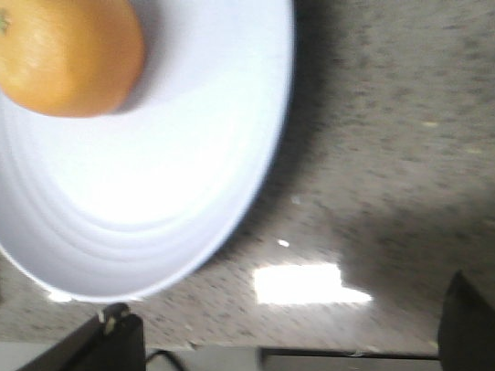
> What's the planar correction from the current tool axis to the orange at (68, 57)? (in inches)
Left 3.6 in, then up 2.5 in
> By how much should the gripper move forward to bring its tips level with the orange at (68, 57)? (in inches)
4.0 in
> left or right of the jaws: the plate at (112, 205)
Left
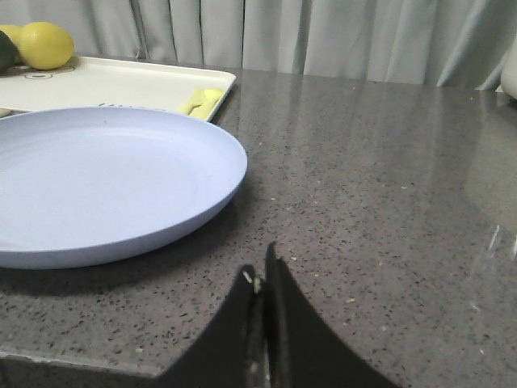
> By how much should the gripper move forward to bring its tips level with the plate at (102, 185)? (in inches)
7.5 in
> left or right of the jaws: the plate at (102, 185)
Left
